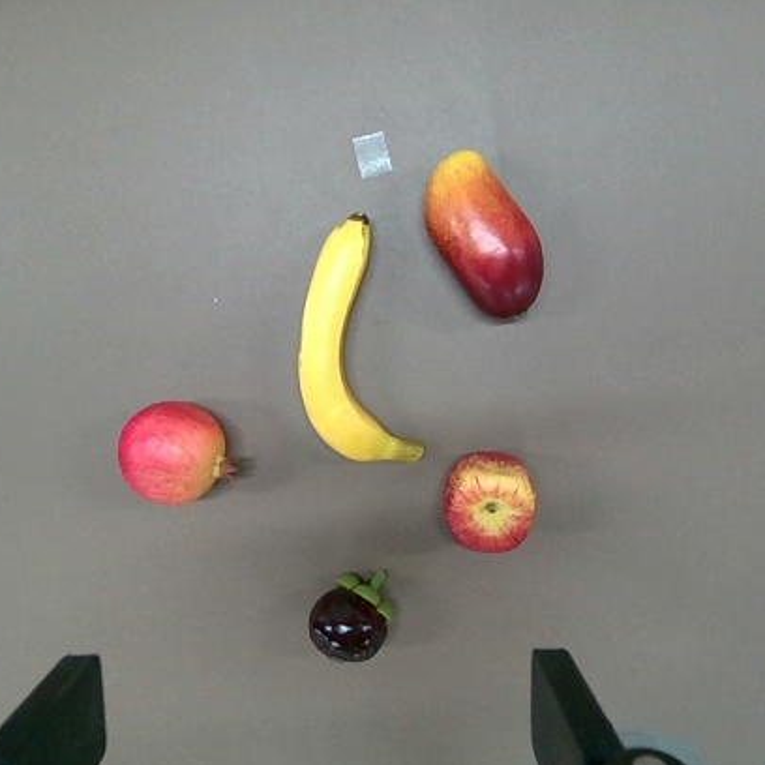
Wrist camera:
**Question:** If columns are counted from the image's right edge, is the apple's column number minus the curved yellow banana's negative or positive?
**Answer:** negative

**Question:** Would a rule saying the gripper must be to the right of the apple, in the camera's view, be satisfied?
**Answer:** no

**Question:** If the wrist rolled 180 degrees so the camera is upside down, would the pinkish-red round fruit located at (171, 452) show up to the right or left of the curved yellow banana?
**Answer:** right

**Question:** Which side of centre, left or right, is the only one the pinkish-red round fruit located at (171, 452) is absent from?
**Answer:** right

